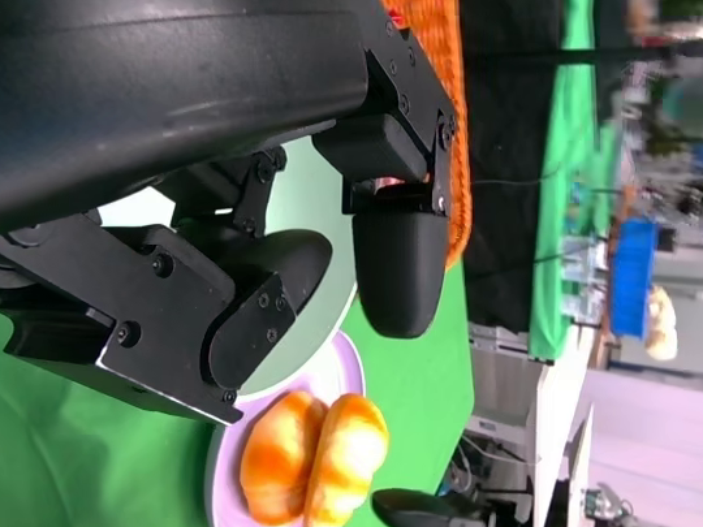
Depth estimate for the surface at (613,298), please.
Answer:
43.7 inches or so.
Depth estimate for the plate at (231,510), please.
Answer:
15.9 inches or so.
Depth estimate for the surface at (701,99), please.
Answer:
50.7 inches or so.
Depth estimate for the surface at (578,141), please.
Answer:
40.8 inches or so.
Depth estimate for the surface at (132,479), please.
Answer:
13.4 inches or so.
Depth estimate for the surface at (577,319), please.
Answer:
46.7 inches or so.
